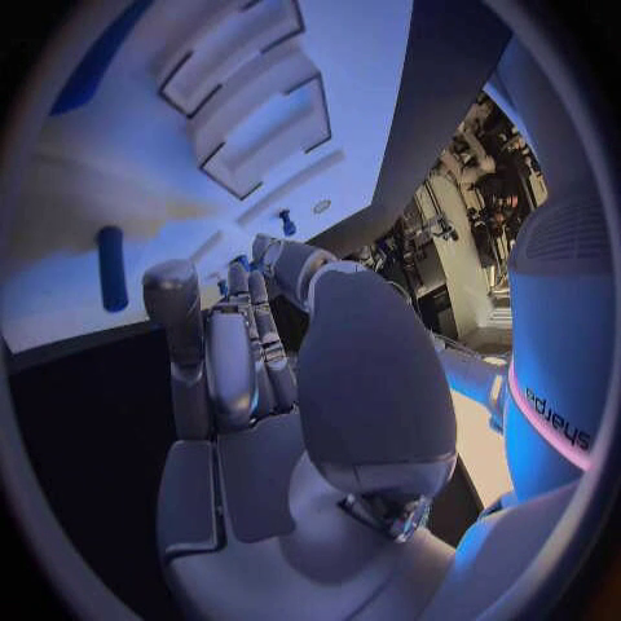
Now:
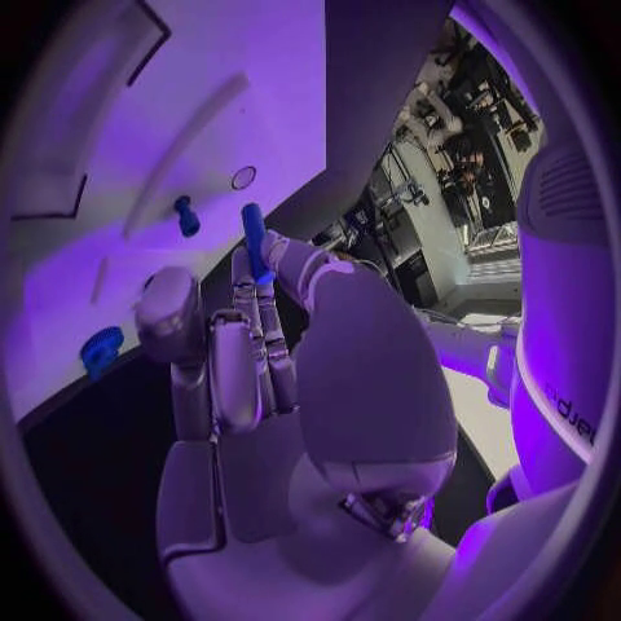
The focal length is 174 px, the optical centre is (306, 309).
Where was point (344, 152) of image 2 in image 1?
[386, 194]
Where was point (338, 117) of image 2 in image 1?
[386, 173]
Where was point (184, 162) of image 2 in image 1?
[297, 191]
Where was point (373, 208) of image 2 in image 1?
[403, 237]
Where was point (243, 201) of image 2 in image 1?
[315, 220]
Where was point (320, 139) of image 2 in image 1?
[372, 186]
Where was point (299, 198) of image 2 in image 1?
[347, 224]
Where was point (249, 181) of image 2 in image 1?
[324, 209]
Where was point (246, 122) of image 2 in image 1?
[335, 175]
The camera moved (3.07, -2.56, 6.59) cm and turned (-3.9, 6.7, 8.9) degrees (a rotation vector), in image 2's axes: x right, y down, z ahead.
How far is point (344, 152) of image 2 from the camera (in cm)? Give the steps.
Same point in image 1: (386, 194)
Lens distortion: too large to triangulate
Depth by eye ≈ 19.6 cm
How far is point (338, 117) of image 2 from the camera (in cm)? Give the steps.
Same point in image 1: (386, 173)
Lens distortion: too large to triangulate
Depth by eye ≈ 12.5 cm
